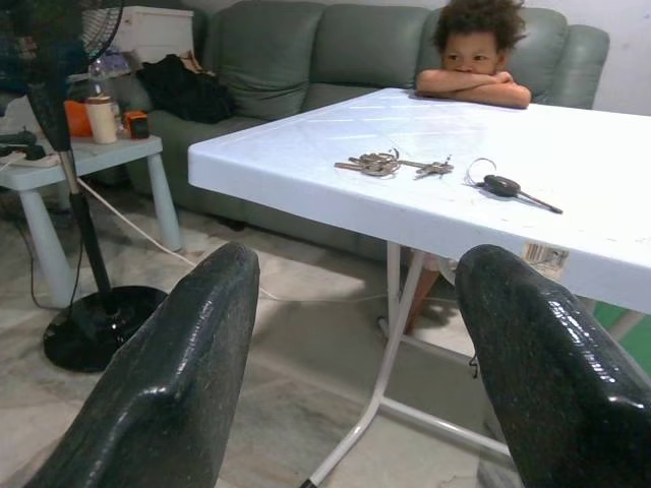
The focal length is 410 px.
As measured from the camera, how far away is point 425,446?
947mm

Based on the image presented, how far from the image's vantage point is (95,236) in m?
1.108

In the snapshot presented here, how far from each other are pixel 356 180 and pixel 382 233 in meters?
0.067

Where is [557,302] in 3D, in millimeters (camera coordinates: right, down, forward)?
(38, 11, 68)

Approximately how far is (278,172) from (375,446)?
76.7 centimetres

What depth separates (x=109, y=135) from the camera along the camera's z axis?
4.525 feet

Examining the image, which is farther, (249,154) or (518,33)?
(518,33)

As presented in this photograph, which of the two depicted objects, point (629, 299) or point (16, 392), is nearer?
point (629, 299)

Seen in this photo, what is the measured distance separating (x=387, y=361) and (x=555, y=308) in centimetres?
85.5

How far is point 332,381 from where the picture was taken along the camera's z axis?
110.5 centimetres

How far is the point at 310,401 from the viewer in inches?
41.22

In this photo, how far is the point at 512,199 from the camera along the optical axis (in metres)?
0.409

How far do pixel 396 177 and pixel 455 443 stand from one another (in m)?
0.781

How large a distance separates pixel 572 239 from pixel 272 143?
348 millimetres

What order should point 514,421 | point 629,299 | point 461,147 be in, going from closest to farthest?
point 514,421
point 629,299
point 461,147

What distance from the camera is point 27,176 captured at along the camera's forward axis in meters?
1.120

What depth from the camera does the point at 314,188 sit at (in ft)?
1.365

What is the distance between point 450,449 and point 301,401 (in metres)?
0.369

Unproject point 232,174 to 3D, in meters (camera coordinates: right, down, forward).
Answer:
(-0.105, -0.070, 0.457)

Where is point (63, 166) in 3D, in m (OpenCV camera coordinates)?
(-0.646, -0.173, 1.003)

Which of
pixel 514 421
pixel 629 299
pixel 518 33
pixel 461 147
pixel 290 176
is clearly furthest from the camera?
pixel 518 33

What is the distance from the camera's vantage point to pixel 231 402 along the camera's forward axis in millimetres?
77

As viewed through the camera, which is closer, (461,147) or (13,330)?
(461,147)
